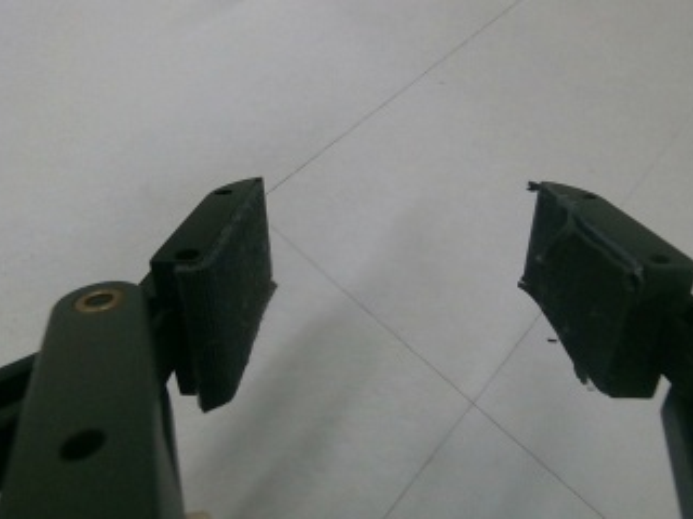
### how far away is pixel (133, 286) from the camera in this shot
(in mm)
Estimated at 82 mm.

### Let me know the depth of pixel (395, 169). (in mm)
The depth is 167 mm.

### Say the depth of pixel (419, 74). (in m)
Somewhere near 0.190 m.

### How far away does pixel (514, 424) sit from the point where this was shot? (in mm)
Around 128 mm.

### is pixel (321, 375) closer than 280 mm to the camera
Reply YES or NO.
YES

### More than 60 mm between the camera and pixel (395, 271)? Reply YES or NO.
YES

